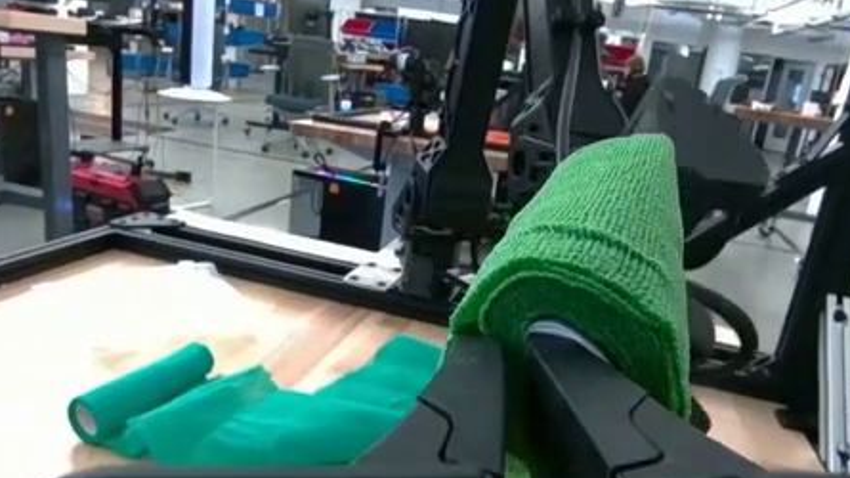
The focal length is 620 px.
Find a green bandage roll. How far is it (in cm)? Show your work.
Pixel: (165, 379)
Endpoints: (73, 429), (213, 364)
Apparent size = √((213 − 73)² + (429 − 364)²) = 154 px
Physical size ≈ 10.1 cm
Distance from the camera = focal length × physical size / apparent size = 620 × 10.1 / 154 = 40.7 cm
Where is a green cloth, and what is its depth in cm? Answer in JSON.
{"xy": [241, 423], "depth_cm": 38.9}
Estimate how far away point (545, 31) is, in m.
0.410
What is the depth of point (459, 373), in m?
0.082
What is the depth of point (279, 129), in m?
4.984
